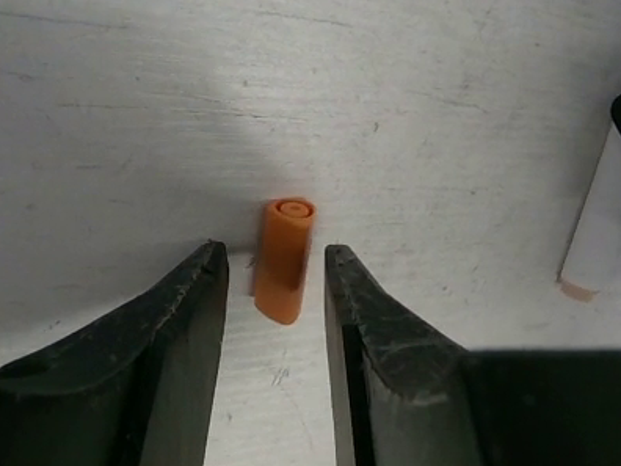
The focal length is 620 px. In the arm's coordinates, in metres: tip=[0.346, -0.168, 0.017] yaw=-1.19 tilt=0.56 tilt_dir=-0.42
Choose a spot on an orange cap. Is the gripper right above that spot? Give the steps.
Orange cap: at (279, 276)
Going straight down, the gripper lands at: (272, 257)
Offset right in the picture ≈ 0.001 m
Offset up in the picture ≈ -0.006 m
Picture right, in the arm's axes = (cos(yaw), sin(yaw)) = (cos(-1.19), sin(-1.19)) = (0.372, -0.928)
Picture up, in the arm's axes = (-sin(yaw), cos(yaw)) = (0.928, 0.372)
Move = offset right · picture right + offset up · picture up = 0.001 · (0.372, -0.928) + (-0.006) · (0.928, 0.372) = (-0.005, -0.003) m
New position = tip + move = (0.346, -0.168) + (-0.005, -0.003) = (0.341, -0.171) m
Length of the move = √((-0.005)² + (-0.003)²) = 0.006 m
Lined up (within 0.02 m)? 0.006 < 0.02, so yes
